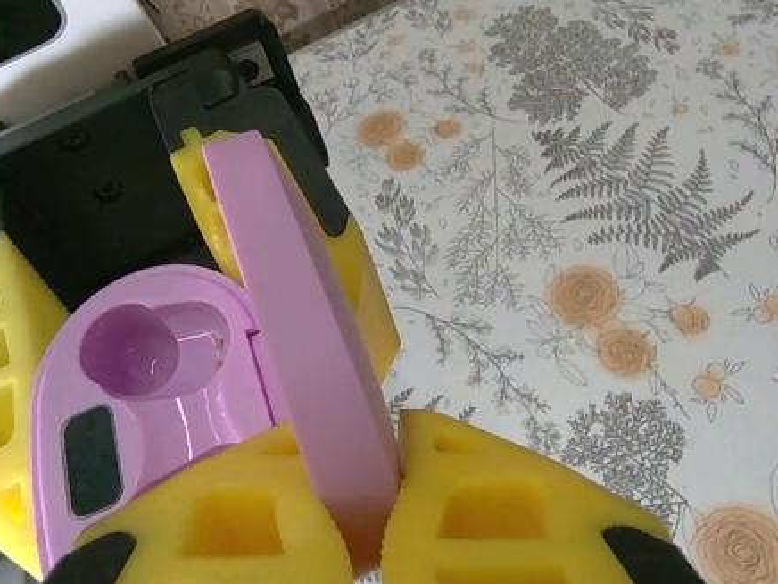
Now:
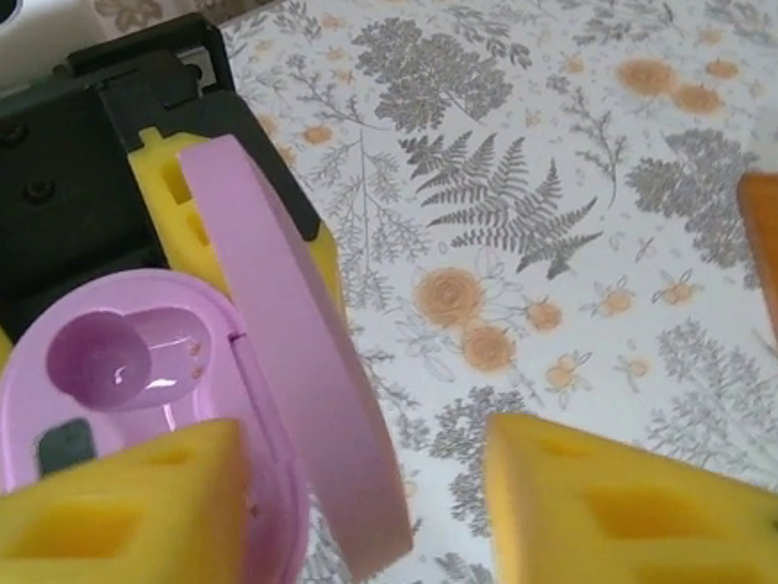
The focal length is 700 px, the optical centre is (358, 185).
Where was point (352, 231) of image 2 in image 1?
[482, 226]
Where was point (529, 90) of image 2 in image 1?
[675, 76]
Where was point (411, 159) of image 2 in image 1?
[545, 152]
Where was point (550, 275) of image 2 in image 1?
[698, 276]
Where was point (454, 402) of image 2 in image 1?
[587, 408]
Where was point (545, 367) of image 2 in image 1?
[690, 374]
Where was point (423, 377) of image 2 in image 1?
[555, 380]
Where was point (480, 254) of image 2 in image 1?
[619, 252]
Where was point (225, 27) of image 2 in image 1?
[358, 24]
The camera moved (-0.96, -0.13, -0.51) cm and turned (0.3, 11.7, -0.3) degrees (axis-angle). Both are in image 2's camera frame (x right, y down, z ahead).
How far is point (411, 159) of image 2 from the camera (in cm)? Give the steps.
Match in image 1: (545, 152)
Lens distortion: small
Without the rotation = (545, 152) rotated by (-0.3, -11.7, 0.3) degrees = (398, 157)
Parallax in x = 398 − 411 = -13 px
Pixels from centre = 398 − 358 = 40 px
Depth = (focal length × move right − pixels from centre × move ahead) / parallax = (700 × (-0.96) − 40 × (-0.51)) / (-13) = (-672 − (-20.4)) / (-13) = -651.6 / (-13) = 50.1 cm
